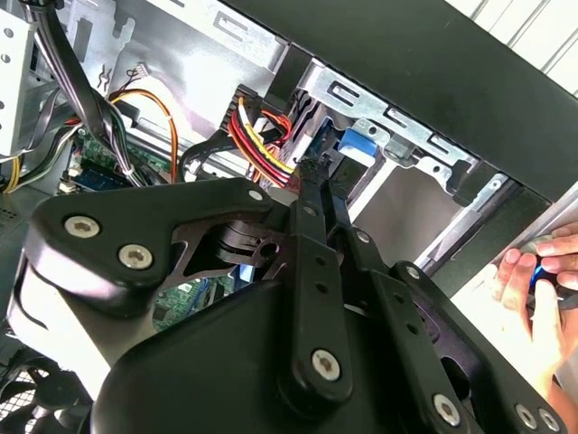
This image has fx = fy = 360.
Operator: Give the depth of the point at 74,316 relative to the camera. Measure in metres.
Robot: 0.065 metres.
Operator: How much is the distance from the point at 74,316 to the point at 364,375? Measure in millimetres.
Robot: 57 millimetres.
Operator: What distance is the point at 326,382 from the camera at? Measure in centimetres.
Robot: 6.1 centimetres.
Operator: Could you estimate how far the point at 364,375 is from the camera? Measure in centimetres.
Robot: 7.3 centimetres.
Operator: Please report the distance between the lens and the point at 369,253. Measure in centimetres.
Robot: 11.7 centimetres.
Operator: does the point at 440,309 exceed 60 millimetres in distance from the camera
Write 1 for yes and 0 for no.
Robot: 1
